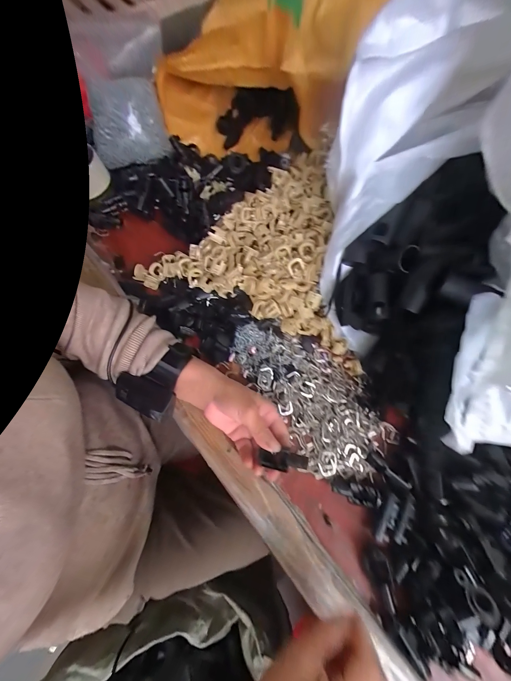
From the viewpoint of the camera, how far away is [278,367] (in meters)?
0.37

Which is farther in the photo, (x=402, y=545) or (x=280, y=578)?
(x=280, y=578)

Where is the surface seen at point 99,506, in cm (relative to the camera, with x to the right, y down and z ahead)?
(-18.3, 19.5, 30.7)

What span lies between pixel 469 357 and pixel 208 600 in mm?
527

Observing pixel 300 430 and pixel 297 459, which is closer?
pixel 297 459

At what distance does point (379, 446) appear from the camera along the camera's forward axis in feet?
1.14

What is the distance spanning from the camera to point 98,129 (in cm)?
43.4

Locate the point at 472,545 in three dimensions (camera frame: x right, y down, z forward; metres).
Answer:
(0.236, 0.223, 0.284)

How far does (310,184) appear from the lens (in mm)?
378

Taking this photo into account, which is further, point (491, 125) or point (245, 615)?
point (245, 615)

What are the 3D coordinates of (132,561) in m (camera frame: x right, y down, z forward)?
(-0.165, 0.296, 0.350)

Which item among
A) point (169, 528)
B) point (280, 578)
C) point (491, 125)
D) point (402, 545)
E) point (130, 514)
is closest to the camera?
point (491, 125)

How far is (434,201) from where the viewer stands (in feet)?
1.04

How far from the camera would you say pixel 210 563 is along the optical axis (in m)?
0.38

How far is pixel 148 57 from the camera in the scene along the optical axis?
0.45m

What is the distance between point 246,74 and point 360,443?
1.917ft

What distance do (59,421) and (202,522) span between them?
276 mm

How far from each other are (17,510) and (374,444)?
36.6 cm

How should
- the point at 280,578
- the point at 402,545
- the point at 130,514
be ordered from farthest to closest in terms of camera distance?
1. the point at 280,578
2. the point at 130,514
3. the point at 402,545

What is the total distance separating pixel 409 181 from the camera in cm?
28.9

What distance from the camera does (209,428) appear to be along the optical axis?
1.112 feet

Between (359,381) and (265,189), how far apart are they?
0.31 metres

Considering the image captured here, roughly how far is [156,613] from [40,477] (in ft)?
1.20
